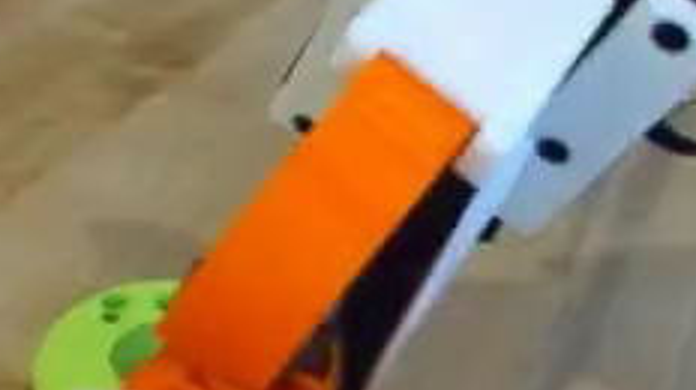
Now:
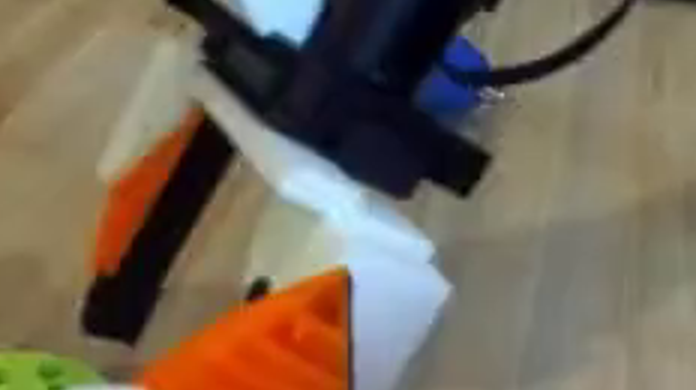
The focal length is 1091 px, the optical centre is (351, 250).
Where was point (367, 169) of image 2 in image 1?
moved
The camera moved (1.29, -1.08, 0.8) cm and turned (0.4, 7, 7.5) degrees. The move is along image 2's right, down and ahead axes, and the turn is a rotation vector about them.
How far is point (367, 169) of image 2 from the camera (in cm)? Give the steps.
Match in image 1: it moved, so can't triangulate
Depth by eye ≈ 27.3 cm
